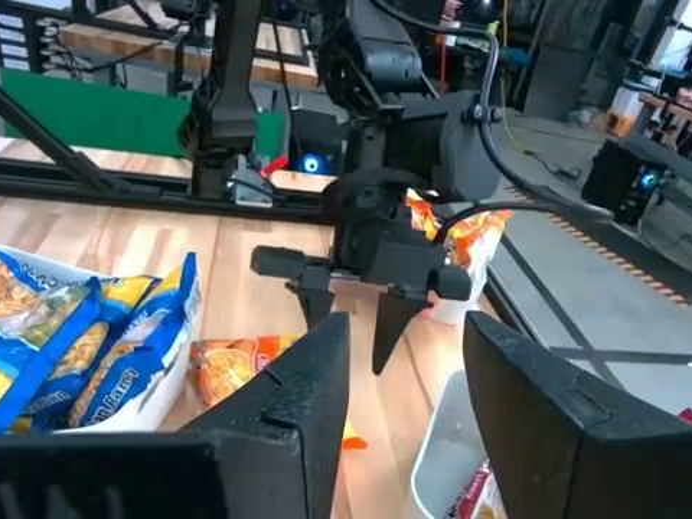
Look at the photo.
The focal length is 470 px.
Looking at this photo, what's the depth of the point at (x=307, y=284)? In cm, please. It's roughly 36.2 centimetres from the lens.
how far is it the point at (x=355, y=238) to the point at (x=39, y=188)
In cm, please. Best guess: 47.3 centimetres.
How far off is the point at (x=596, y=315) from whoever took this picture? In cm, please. Around 219.4 centimetres.
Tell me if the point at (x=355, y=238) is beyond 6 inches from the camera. Yes
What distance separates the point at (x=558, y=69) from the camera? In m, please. The depth is 5.185 metres.
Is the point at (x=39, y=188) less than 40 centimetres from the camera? No
